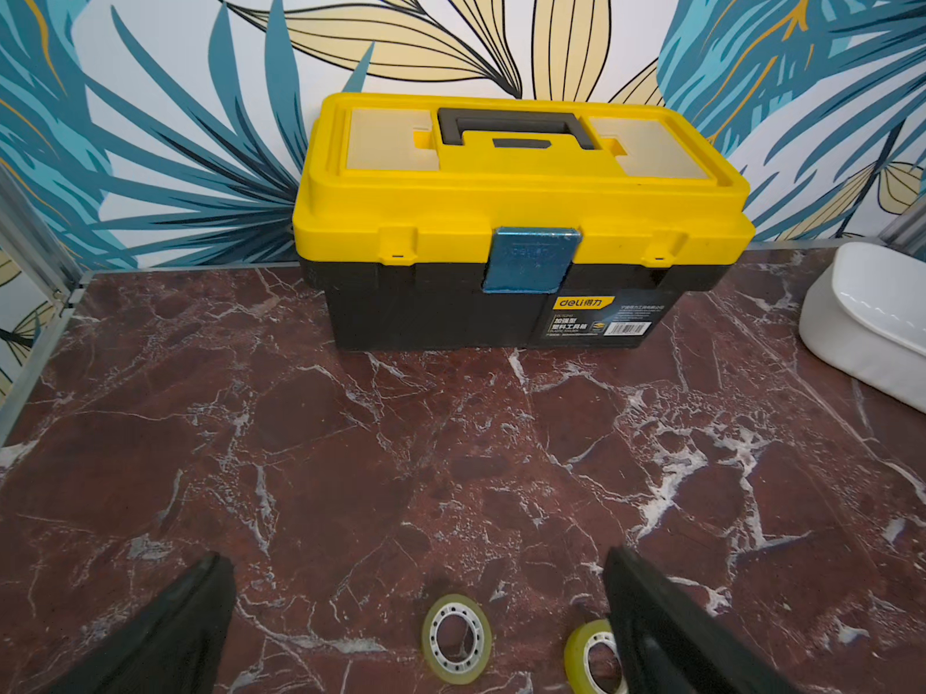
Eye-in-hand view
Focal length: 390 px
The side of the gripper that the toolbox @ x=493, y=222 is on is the right.
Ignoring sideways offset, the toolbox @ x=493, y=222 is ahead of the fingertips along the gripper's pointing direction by 9.0 inches.
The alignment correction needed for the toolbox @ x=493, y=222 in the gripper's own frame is 2.2 inches right and 1.4 inches up.
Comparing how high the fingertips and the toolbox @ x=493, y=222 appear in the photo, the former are lower.
